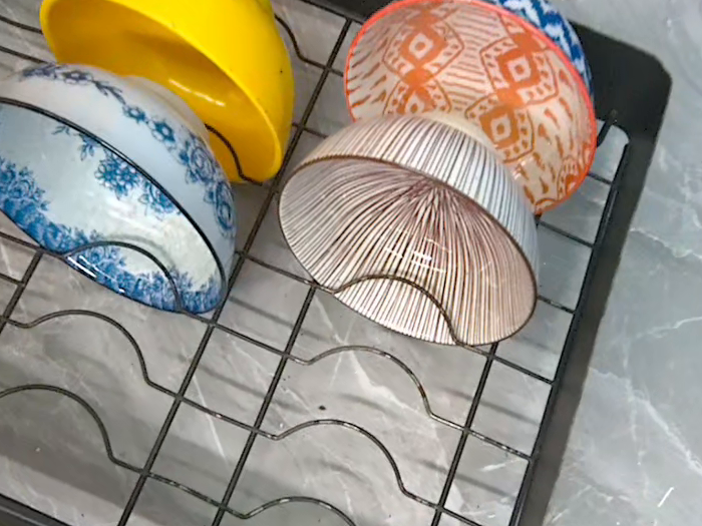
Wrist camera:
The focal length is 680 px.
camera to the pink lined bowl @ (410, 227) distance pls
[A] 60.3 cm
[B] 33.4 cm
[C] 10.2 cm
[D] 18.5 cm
[B]
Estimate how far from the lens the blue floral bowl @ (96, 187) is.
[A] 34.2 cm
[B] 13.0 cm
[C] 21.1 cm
[A]
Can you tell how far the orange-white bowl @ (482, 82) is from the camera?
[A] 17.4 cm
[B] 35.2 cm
[B]
